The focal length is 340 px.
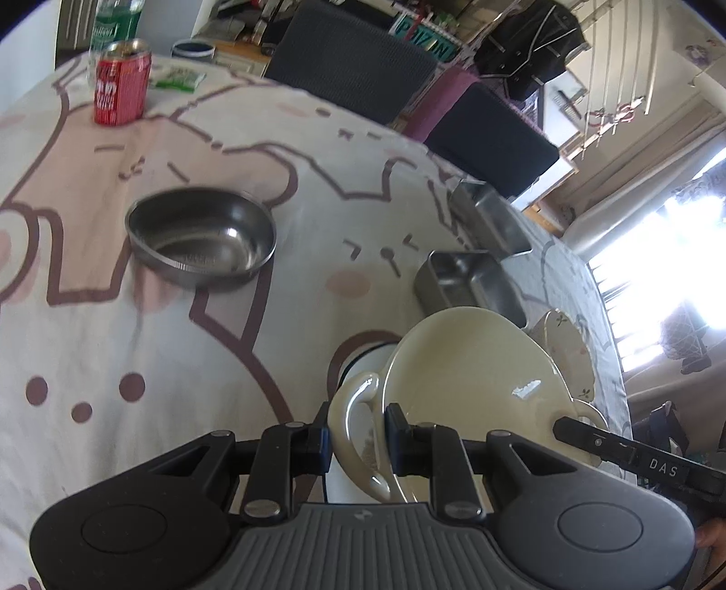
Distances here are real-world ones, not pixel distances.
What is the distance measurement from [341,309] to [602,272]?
10.180ft

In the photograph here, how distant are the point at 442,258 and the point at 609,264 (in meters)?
3.000

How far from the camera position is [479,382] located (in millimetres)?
185

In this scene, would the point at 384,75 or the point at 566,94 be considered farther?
the point at 566,94

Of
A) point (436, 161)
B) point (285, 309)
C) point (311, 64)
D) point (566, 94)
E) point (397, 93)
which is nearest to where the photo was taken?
point (285, 309)

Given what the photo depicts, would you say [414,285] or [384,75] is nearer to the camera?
[414,285]

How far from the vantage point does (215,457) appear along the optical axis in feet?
0.250

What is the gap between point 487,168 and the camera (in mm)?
971

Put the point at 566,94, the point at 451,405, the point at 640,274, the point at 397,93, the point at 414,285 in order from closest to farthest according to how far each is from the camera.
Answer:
the point at 451,405
the point at 414,285
the point at 397,93
the point at 566,94
the point at 640,274

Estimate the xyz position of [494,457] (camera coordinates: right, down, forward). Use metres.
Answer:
(0.036, 0.034, 0.083)

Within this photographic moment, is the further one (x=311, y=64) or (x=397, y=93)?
(x=397, y=93)

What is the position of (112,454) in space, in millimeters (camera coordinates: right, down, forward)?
(-161, 79, 165)

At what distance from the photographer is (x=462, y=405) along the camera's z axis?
17.8cm

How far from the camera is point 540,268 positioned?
560 millimetres

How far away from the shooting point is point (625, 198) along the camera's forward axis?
6.508ft

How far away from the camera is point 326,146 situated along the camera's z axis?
394 millimetres

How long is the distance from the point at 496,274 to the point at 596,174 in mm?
3037

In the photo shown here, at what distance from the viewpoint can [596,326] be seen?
0.613 m

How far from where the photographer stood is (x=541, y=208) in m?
2.335

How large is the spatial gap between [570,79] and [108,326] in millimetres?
2304

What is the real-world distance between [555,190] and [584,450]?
3.210 m

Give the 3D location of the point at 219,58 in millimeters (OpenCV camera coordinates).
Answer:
(-792, -1525, 1302)

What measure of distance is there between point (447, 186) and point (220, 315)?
416 mm
